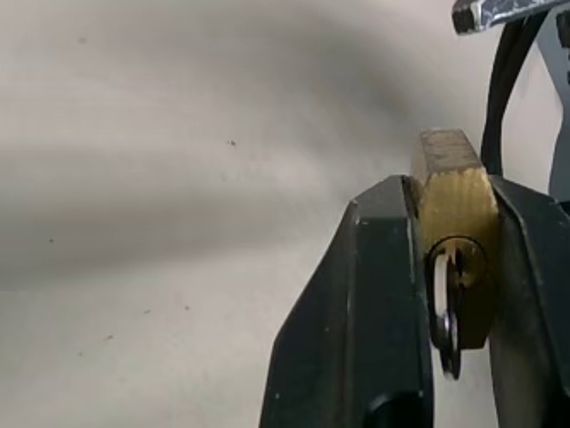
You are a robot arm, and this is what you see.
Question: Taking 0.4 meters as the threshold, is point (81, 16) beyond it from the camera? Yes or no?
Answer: No

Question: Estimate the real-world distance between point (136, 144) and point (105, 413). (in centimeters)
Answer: 6.6 centimeters

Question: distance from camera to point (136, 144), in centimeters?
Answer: 18.0 centimeters

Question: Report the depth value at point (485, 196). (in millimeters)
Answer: 84 millimeters

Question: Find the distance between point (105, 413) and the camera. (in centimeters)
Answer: 15.6 centimeters

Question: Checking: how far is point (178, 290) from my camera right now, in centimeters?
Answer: 18.1 centimeters

